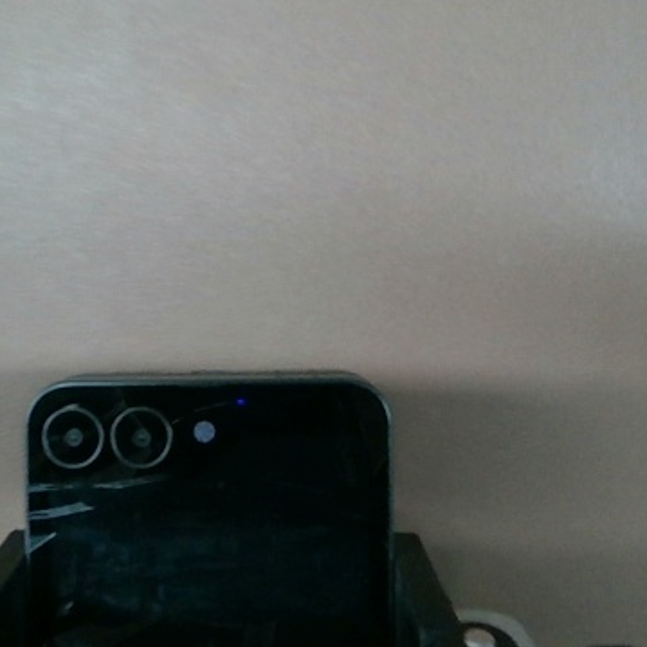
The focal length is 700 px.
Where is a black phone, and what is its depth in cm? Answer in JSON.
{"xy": [209, 510], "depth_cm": 14.4}
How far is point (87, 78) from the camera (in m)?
0.178
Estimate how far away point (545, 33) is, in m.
0.186
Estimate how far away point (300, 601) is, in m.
0.143
